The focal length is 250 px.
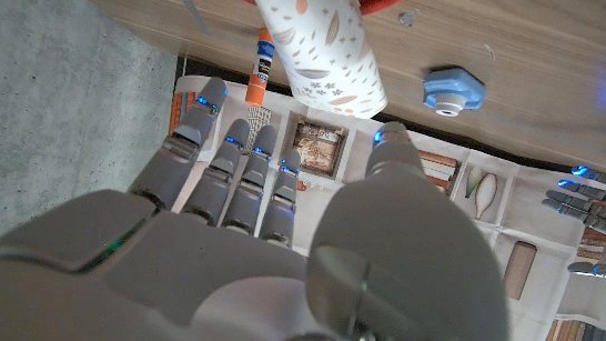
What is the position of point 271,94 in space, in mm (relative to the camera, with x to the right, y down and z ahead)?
(-88, -186, 649)

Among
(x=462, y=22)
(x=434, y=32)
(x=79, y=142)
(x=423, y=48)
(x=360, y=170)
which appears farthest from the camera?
(x=360, y=170)

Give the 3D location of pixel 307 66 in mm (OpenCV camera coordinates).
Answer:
(2, -56, 143)

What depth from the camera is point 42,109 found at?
38.3cm

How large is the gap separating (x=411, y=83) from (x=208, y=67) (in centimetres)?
51.5

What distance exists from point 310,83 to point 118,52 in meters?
0.613

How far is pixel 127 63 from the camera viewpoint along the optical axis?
576 mm

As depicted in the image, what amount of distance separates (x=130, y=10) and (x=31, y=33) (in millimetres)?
151

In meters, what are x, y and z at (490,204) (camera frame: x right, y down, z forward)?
(0.531, 0.091, 0.763)

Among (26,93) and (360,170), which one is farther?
(360,170)

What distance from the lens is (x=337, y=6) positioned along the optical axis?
4.84 inches

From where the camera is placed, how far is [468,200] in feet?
2.463

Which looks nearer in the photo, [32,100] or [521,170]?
[32,100]

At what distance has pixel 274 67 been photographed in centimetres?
54.1

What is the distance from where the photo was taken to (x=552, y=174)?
2.517 feet

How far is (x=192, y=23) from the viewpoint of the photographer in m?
0.407

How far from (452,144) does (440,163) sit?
5.5 cm

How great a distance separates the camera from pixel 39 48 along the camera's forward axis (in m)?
0.354

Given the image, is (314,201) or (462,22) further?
(314,201)

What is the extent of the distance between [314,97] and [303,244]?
1.942ft

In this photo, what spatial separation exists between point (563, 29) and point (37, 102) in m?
0.675

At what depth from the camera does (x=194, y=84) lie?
1.974ft

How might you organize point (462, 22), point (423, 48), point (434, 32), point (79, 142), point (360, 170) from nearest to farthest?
point (462, 22) < point (434, 32) < point (423, 48) < point (79, 142) < point (360, 170)
